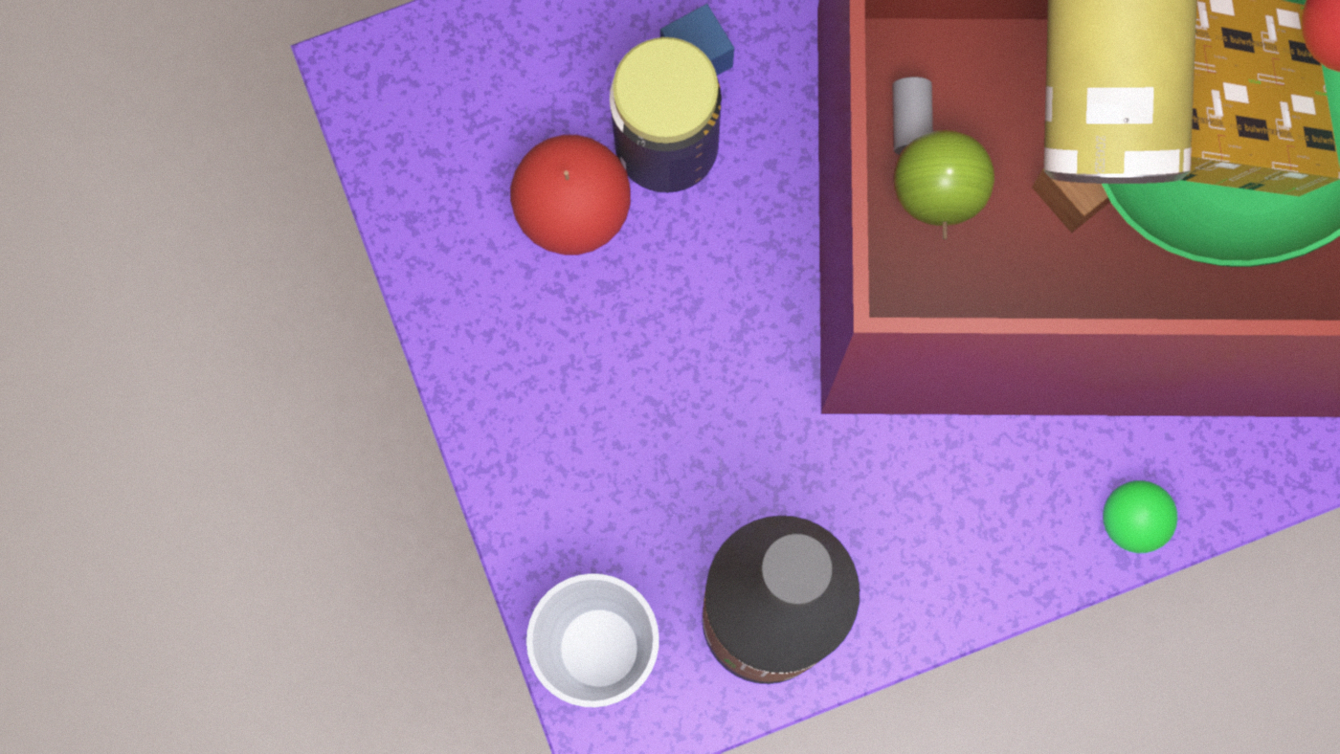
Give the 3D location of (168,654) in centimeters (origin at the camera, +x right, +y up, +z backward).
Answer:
(-47.2, -26.1, -174.4)

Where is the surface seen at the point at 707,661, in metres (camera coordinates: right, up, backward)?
(0.022, -0.167, -1.087)

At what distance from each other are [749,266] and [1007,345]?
24.5 centimetres

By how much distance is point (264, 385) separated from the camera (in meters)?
1.796

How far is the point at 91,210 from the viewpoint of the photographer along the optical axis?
6.011 ft

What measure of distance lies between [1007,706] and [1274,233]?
76.5cm

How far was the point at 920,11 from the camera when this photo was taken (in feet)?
3.782

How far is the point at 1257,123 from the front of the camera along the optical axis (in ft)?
3.333

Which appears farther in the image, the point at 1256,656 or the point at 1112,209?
the point at 1256,656

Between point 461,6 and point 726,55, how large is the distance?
17.4 centimetres

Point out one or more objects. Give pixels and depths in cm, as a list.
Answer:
- ball [1140,517]: 106.0 cm
- jar [666,114]: 104.3 cm

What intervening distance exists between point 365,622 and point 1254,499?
92.0 cm

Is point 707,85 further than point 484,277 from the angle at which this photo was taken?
No

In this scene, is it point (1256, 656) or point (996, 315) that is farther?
point (1256, 656)

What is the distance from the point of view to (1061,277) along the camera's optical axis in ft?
3.704

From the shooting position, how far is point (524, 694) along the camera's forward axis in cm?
173.5

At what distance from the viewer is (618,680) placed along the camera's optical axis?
3.547 feet

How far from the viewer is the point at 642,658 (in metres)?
1.044
